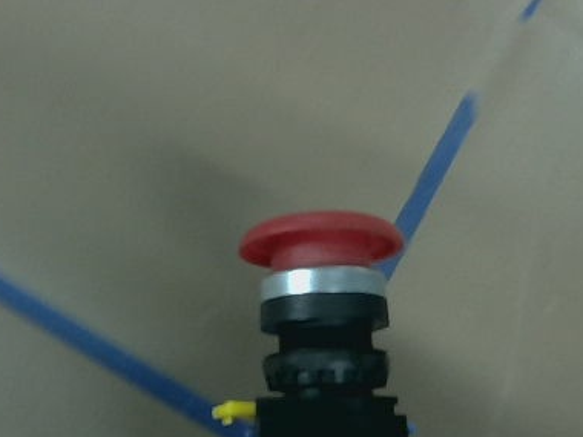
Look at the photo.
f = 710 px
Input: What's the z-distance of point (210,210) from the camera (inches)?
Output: 12.6 inches.
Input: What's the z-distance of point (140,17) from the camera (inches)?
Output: 13.8 inches.
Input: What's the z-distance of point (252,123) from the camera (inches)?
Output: 13.2 inches.
